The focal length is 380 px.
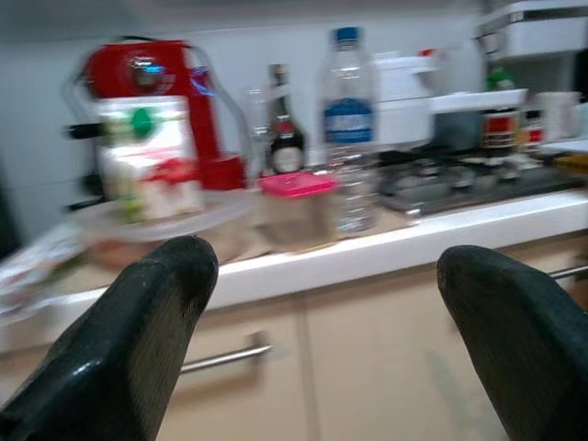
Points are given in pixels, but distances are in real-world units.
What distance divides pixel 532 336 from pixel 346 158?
0.369 m

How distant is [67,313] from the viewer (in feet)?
1.072

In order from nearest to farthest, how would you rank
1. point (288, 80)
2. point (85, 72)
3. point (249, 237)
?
1. point (249, 237)
2. point (85, 72)
3. point (288, 80)

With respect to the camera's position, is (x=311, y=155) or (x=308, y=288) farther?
(x=311, y=155)

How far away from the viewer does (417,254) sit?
0.416 metres

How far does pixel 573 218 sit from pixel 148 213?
498mm

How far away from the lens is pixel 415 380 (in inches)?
18.59

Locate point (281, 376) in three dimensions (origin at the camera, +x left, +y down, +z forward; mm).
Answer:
(17, 174, 415)

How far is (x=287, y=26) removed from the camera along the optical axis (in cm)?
83.7

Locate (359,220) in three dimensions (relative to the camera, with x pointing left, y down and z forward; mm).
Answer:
(-70, 0, 421)

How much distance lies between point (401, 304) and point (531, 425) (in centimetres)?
38.4

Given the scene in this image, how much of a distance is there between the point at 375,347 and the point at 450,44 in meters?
0.829

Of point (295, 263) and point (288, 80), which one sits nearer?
point (295, 263)

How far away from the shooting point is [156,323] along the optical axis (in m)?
0.067

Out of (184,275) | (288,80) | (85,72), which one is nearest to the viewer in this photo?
(184,275)

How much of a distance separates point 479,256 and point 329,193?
0.962ft

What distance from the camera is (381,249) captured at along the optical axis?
0.403m

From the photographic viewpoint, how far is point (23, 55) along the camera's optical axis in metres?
0.820

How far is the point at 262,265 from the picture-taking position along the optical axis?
1.200 feet

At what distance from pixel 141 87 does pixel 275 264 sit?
1.382 feet

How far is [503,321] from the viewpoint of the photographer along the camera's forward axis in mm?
73

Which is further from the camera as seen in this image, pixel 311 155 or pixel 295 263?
pixel 311 155

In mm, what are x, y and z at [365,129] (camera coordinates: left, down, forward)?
(-73, -98, 404)
